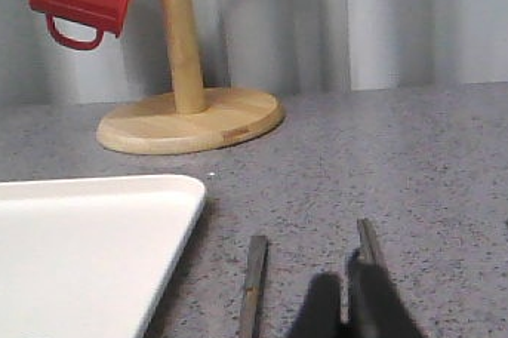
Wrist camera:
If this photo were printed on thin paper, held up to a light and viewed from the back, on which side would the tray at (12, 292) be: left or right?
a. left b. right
b. right
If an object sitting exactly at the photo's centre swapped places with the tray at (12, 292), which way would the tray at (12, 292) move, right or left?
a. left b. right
b. right
